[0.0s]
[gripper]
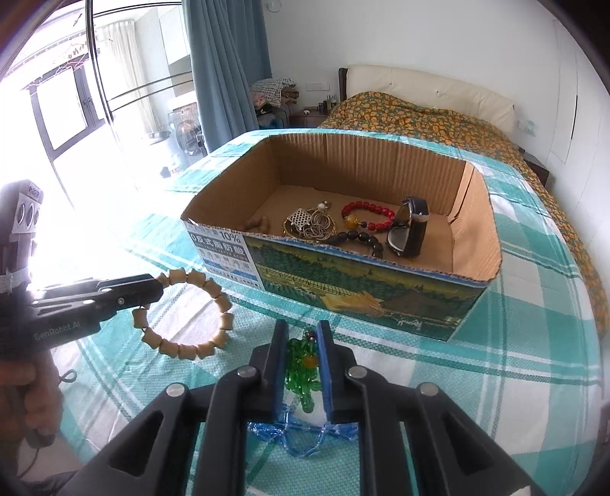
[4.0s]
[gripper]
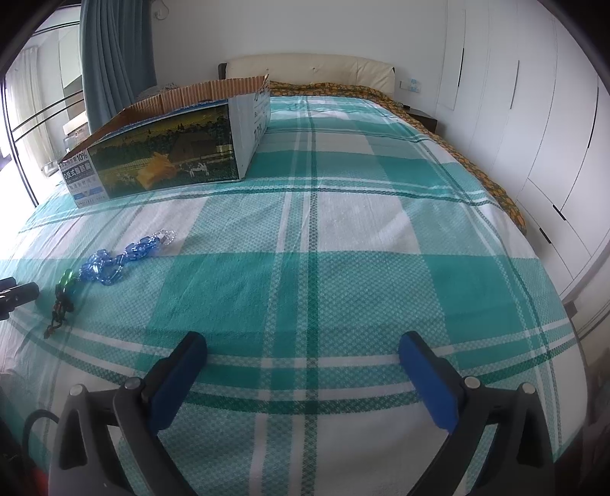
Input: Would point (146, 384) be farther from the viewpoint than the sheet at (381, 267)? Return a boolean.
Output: false
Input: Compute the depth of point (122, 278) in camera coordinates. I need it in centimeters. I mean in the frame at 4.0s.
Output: 13.9 cm
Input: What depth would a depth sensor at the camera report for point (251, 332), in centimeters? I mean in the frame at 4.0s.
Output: 11.6 cm
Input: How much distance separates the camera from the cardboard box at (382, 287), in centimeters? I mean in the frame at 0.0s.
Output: 15.2 cm
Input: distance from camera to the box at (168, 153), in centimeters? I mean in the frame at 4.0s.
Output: 18.5 cm
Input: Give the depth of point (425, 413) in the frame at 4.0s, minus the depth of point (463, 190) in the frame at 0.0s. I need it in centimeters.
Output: -15.6 cm
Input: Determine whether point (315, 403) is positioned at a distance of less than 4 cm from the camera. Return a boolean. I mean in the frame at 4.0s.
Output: false
